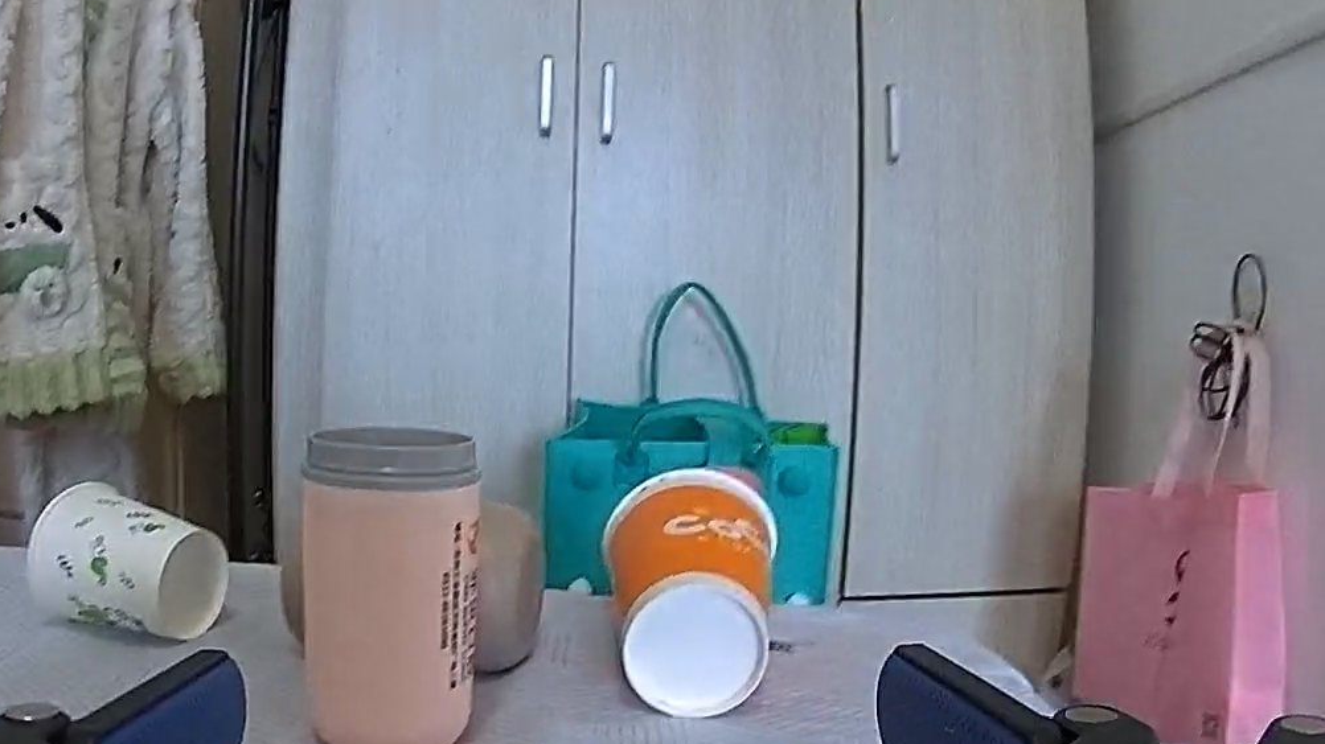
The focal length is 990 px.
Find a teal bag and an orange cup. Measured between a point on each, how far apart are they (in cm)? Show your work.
Teal bag: at (608, 447), depth ≈ 95.5 cm
Orange cup: at (689, 542), depth ≈ 42.1 cm
Difference across the image ≈ 3.5 cm
Depth difference = 95.5 − 42.1 = 53.4 cm
Straight-line distance = √(difference across the image² + depth difference²) = √(3.5² + 53.4²) = 53.5 cm
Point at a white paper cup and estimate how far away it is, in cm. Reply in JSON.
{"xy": [109, 560], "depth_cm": 40.9}
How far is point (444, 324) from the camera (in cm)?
113.4
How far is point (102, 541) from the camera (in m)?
0.41
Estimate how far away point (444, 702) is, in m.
0.33
